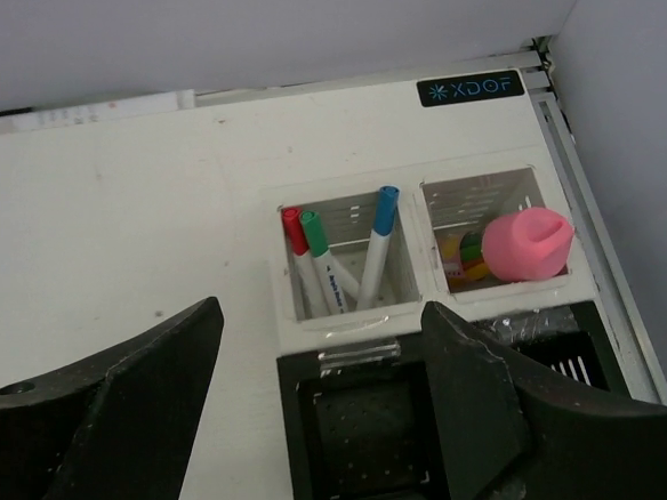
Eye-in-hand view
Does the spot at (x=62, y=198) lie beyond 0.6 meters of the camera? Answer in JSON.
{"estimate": false}

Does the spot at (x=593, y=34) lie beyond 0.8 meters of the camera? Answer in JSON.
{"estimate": false}

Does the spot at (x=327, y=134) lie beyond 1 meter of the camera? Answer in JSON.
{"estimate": false}

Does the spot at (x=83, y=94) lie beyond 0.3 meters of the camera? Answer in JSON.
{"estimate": true}

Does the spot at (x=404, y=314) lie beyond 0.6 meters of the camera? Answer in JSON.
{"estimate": false}

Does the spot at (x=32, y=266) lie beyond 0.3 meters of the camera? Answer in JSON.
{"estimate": true}

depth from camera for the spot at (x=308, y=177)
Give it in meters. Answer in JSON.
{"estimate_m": 0.441}

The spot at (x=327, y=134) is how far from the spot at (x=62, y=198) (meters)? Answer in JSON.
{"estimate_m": 0.270}

